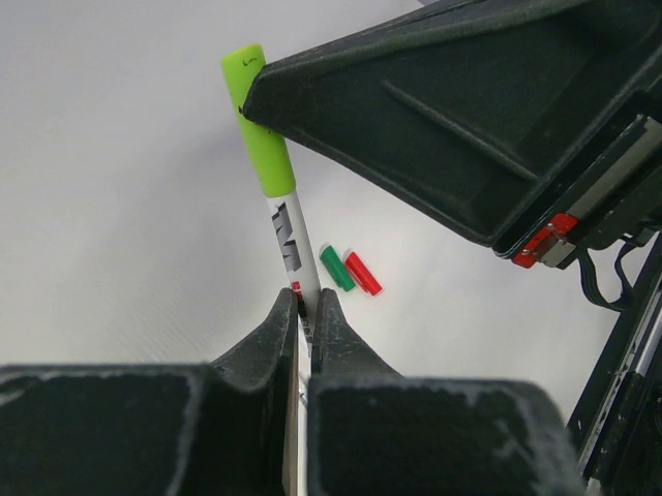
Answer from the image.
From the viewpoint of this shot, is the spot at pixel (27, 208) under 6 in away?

No

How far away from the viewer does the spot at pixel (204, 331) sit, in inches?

12.4 in

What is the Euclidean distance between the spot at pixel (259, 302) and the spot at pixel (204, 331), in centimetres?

4.8 cm

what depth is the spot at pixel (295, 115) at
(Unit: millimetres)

104 mm

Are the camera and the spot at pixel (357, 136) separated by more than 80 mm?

Yes

